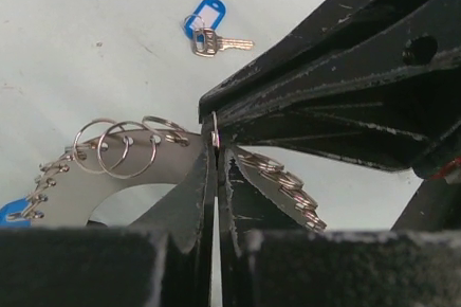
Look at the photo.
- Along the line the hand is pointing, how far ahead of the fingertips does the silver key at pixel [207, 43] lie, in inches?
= 6.6
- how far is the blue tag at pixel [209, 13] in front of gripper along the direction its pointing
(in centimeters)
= 20.1
